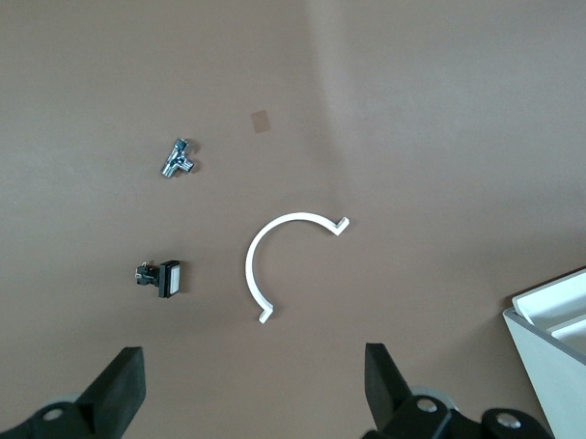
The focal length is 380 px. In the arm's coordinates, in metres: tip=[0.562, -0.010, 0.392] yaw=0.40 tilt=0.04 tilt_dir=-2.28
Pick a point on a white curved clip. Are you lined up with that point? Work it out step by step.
White curved clip: at (336, 229)
Where the gripper would land: (282, 225)
Gap right in the picture ≈ 0.079 m
Gap up in the picture ≈ -0.005 m
Picture right, in the arm's axes = (cos(yaw), sin(yaw)) = (cos(0.40), sin(0.40)) = (0.921, 0.389)
Picture up, in the arm's axes = (-sin(yaw), cos(yaw)) = (-0.389, 0.921)
Move = gap right × picture right + gap up × picture up = 0.079 × (0.921, 0.389) + (-0.005) × (-0.389, 0.921) = (0.075, 0.026) m
New position = tip + move = (0.562, -0.010) + (0.075, 0.026) = (0.637, 0.016) m
Length of the move = √(0.075² + 0.026²) = 0.079 m
Lined up (within 0.02 m)? 0.079 ≥ 0.02, so no
